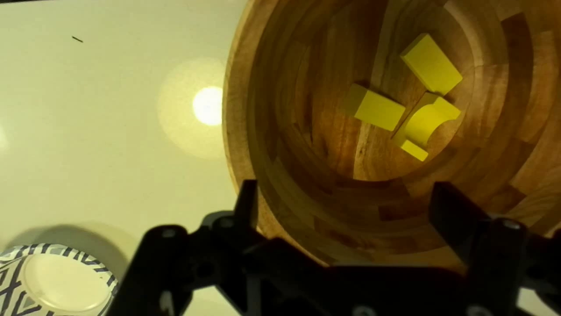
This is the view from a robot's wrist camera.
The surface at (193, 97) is 0.000 m above the work surface.
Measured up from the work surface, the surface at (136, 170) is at 0.000 m.
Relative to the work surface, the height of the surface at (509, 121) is 0.051 m.
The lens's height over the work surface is 0.339 m.
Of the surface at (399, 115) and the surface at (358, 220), the surface at (358, 220) is higher.
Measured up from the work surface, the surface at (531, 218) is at 0.116 m.
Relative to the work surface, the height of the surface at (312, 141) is 0.019 m.
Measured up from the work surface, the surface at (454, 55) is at 0.017 m.
